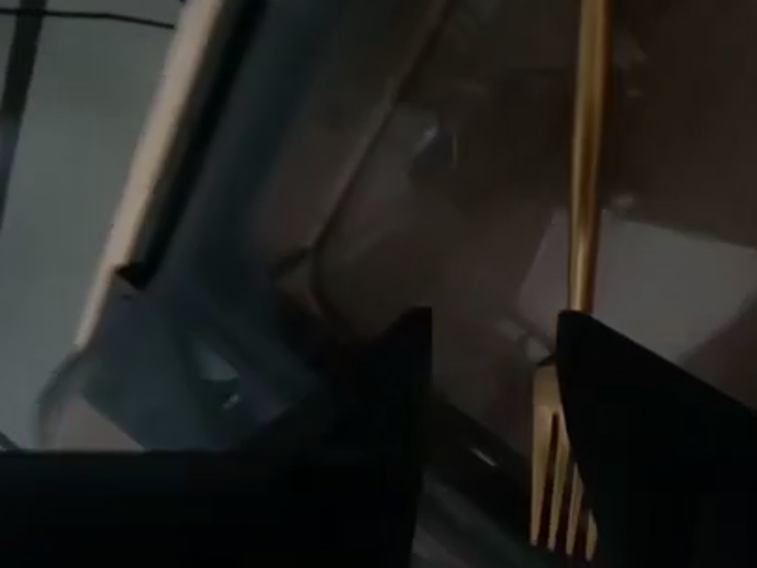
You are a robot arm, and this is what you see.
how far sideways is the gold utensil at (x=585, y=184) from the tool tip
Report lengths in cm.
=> The side offset from the fingertips to the gold utensil at (x=585, y=184) works out to 2 cm right.
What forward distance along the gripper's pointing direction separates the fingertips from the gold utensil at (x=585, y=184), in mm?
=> The forward offset of the gold utensil at (x=585, y=184) from the gripper's fingertips along the tool axis is 40 mm.
